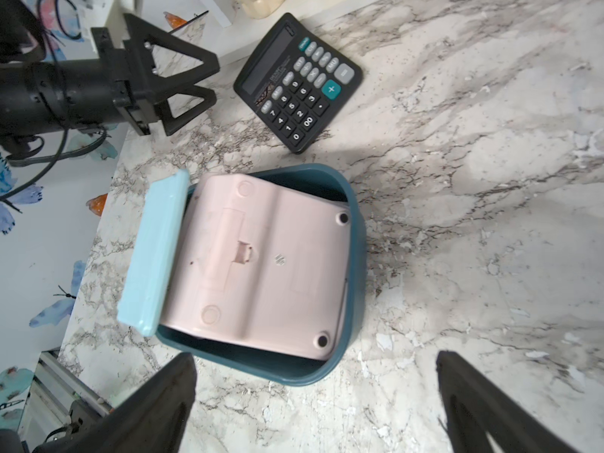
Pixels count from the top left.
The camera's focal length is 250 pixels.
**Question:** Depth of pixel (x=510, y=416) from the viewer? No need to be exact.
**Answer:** About 6 cm.

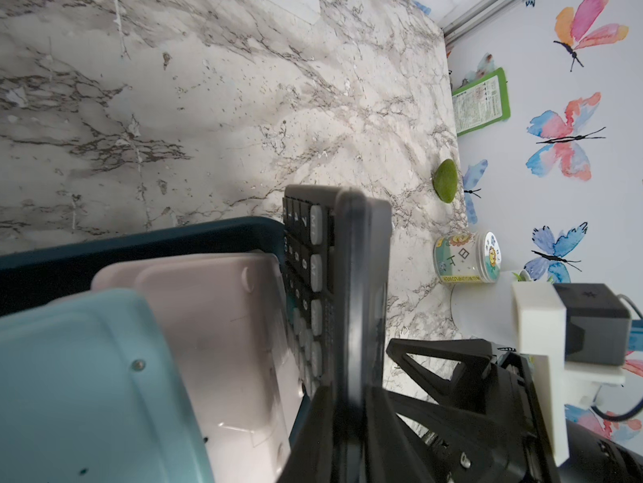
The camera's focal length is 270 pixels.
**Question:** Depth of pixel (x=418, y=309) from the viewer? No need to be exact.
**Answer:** About 43 cm.

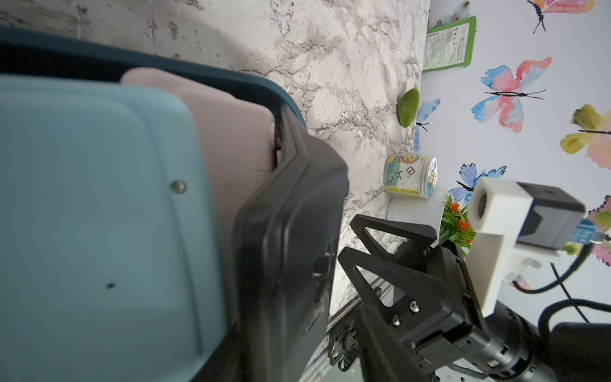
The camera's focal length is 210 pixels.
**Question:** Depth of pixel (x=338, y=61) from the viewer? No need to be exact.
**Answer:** About 31 cm.

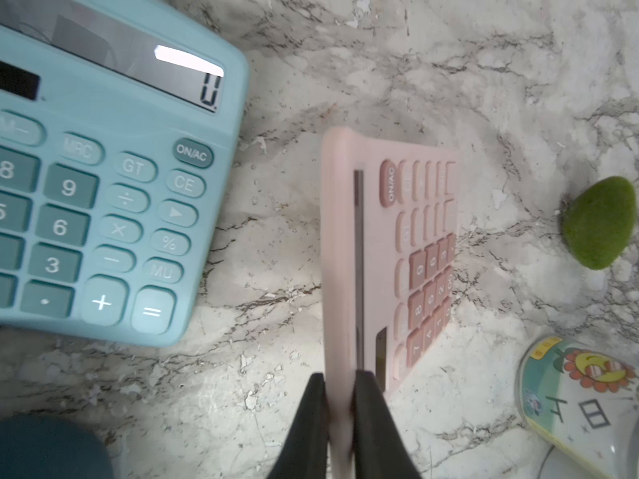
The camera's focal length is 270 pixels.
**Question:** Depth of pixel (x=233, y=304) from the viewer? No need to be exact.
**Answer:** About 16 cm.

